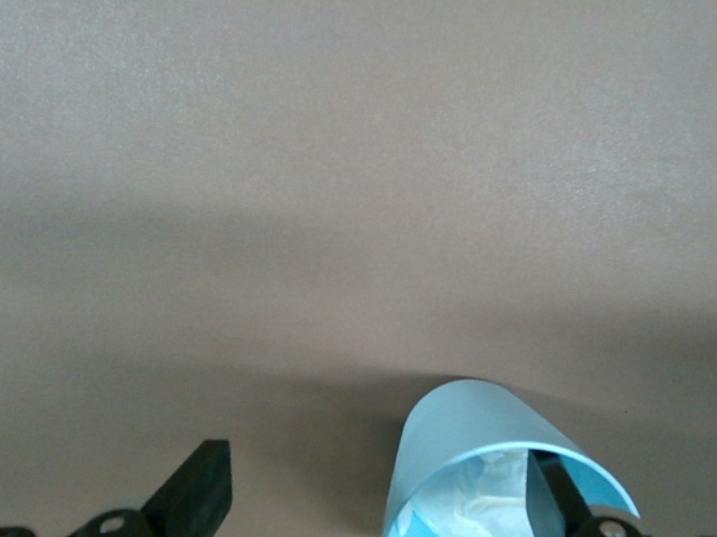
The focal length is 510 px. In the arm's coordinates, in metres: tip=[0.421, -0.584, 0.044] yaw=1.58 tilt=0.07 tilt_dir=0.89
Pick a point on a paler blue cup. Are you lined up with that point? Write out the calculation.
Paler blue cup: pixel (474, 440)
Where the gripper would land: (379, 471)
Error right in the image ≈ 0.027 m
Error up in the image ≈ 0.018 m
Image right, in the arm's axes = (cos(yaw), sin(yaw)) = (cos(1.58), sin(1.58)) = (-0.009, 1.000)
Image up, in the arm's axes = (-sin(yaw), cos(yaw)) = (-1.000, -0.009)
Move = error right * image right + error up * image up = 0.027 * (-0.009, 1.000) + 0.018 * (-1.000, -0.009) = (-0.018, 0.027) m
New position = tip + move = (0.421, -0.584) + (-0.018, 0.027) = (0.403, -0.557) m
Length of the move = sqrt((-0.018)^2 + 0.027^2) = 0.032 m
Lined up (within 0.02 m)? 0.032 >= 0.02, so no
